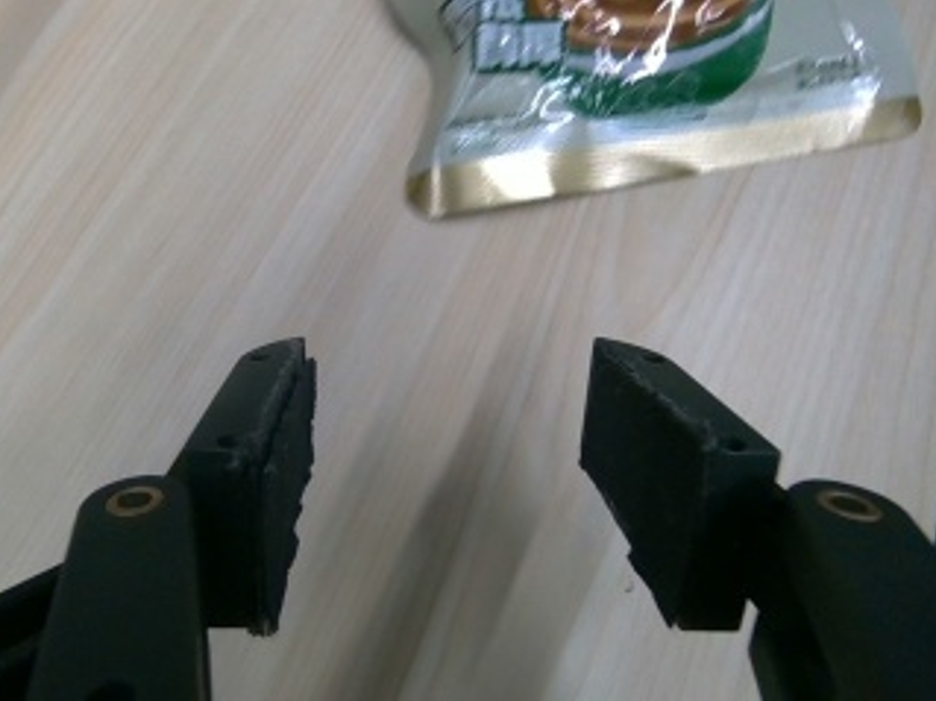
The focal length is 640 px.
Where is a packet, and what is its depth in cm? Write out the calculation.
Pixel: (602, 92)
Edge pixels: (432, 105), (907, 55)
Size in pixels = √((907 − 432)² + (105 − 55)²) = 478 px
True size ≈ 11.3 cm
Distance = focal length × true size ÷ size in pixels = 640 × 11.3 ÷ 478 = 15.1 cm
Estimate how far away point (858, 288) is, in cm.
13.9
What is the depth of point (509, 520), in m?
0.124
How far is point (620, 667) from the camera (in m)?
0.116
